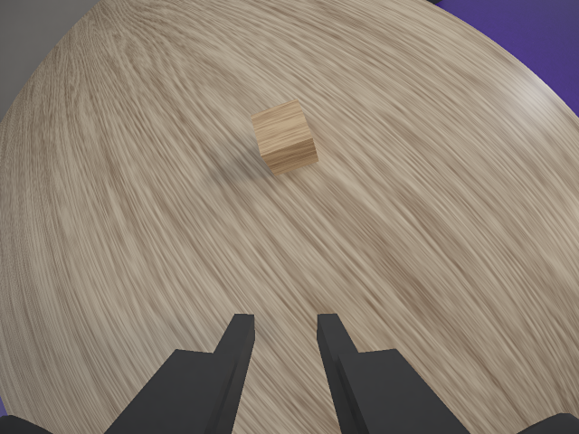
The real-world distance between the spot at (428, 200) and the spot at (469, 296) is approximately seven centimetres.
Looking through the camera, the block at (284, 137) is about fifteen centimetres away.
The depth at the spot at (291, 236) is seventeen centimetres.
The camera is separated from the spot at (319, 276) by sixteen centimetres.
The block at (284, 137) and the spot at (526, 54) are one hundred seventy centimetres apart.
Taking depth into account, the spot at (479, 122) and the spot at (319, 276) are sixteen centimetres apart.
The spot at (479, 122) is at a depth of sixteen centimetres.
